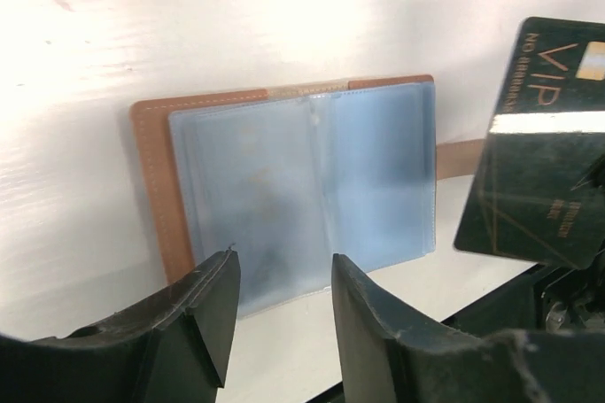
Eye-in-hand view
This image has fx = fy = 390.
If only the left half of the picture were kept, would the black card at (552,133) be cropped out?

Yes.

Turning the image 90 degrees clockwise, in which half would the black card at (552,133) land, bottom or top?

Bottom.

